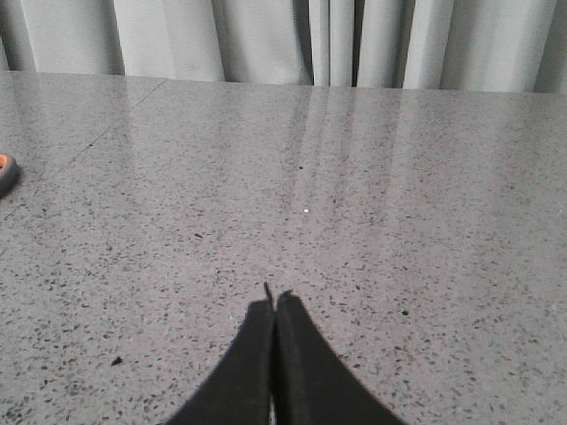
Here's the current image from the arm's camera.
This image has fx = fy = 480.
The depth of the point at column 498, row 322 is 23.2 cm.
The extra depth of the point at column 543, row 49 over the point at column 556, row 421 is 42.1 cm.
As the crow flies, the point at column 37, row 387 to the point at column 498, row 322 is 20.3 cm.
